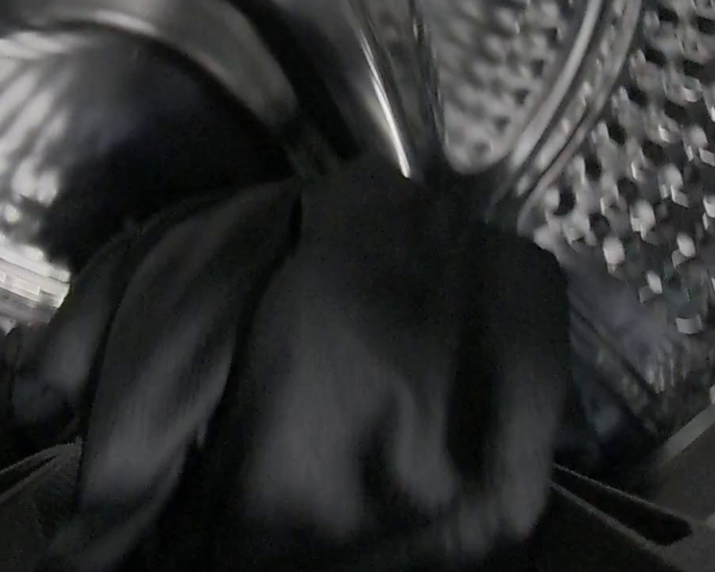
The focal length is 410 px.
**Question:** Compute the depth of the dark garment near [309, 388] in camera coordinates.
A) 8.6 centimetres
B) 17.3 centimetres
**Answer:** A

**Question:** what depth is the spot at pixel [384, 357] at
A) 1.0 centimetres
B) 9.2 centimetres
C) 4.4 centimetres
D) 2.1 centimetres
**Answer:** B

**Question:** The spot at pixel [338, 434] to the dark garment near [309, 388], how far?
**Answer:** 1.1 centimetres.

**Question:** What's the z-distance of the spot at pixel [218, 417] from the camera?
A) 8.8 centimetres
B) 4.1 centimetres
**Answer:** A

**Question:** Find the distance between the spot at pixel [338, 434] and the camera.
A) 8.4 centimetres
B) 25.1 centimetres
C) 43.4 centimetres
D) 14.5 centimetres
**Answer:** A

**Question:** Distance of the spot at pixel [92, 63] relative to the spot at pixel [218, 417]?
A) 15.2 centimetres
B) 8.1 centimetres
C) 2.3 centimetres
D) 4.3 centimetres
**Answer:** A

